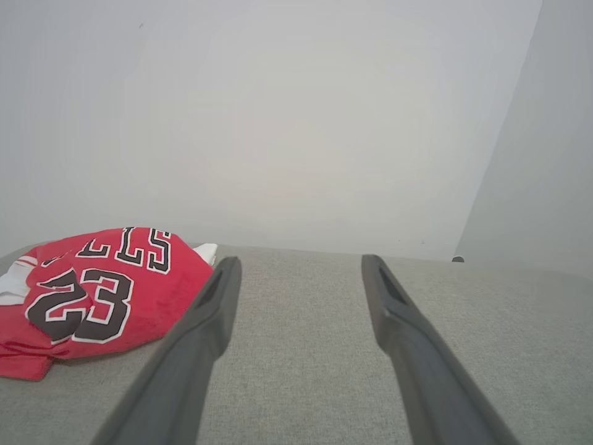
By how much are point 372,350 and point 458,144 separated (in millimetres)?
562

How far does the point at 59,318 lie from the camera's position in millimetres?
246

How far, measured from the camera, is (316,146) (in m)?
0.63

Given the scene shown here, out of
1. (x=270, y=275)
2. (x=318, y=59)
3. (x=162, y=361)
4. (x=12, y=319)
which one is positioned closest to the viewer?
(x=162, y=361)

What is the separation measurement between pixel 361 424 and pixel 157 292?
21.6 centimetres

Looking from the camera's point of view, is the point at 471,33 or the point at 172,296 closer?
the point at 172,296

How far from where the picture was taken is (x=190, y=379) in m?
0.07

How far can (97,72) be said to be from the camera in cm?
52.3

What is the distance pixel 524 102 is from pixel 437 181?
24.5cm

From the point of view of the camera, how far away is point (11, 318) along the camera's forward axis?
0.872ft

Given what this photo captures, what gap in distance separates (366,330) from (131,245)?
26.8 centimetres

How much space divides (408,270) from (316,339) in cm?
20.2

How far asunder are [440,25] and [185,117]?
52.1 centimetres

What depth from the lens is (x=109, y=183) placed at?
611mm

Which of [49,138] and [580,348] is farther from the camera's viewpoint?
[49,138]

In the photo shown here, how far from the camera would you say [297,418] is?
0.803 feet

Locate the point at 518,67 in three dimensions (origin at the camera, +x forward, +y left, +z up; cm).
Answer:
(60.7, -47.4, 33.2)

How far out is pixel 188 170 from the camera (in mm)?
621

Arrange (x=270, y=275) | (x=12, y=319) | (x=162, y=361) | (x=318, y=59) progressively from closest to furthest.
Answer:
(x=162, y=361), (x=12, y=319), (x=270, y=275), (x=318, y=59)

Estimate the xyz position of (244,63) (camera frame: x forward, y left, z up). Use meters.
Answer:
(0.547, 0.095, 0.292)

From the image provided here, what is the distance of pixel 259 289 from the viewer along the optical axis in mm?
378

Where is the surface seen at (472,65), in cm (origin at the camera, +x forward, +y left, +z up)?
(59.4, -36.2, 32.4)

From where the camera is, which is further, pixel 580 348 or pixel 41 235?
pixel 41 235
